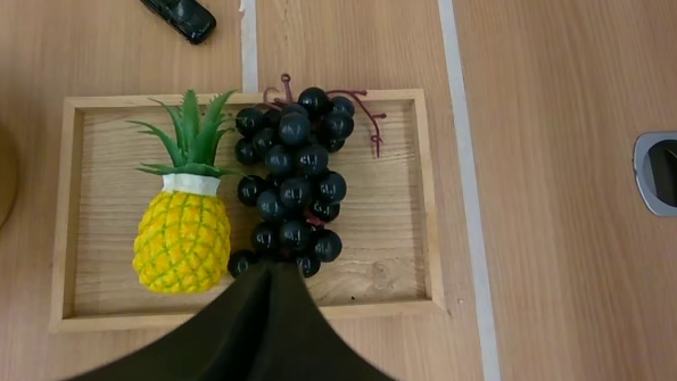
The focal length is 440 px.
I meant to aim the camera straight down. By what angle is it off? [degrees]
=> approximately 8°
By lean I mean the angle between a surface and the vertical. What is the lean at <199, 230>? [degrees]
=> approximately 60°
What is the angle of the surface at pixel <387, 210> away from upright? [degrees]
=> approximately 90°
